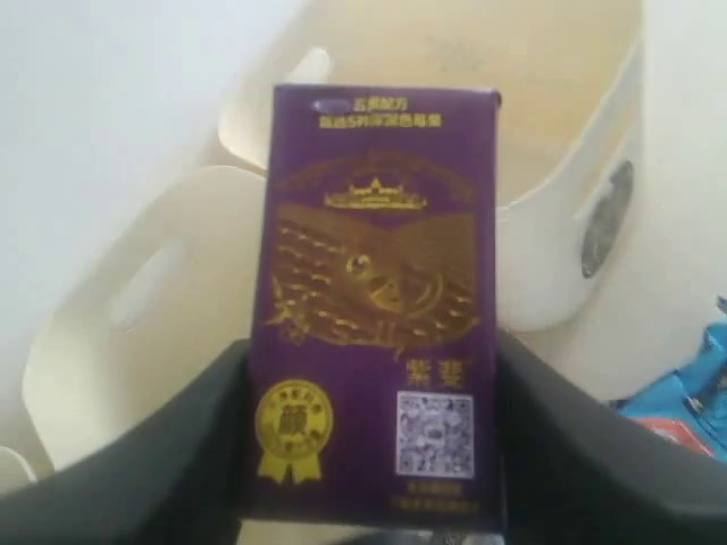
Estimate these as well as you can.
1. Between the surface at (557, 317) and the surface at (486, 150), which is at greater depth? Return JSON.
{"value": "surface at (557, 317)"}
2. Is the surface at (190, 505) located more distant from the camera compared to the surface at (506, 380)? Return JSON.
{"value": false}
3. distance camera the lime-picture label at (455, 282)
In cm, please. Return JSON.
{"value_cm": null}
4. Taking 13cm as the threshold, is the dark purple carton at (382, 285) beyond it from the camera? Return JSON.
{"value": false}
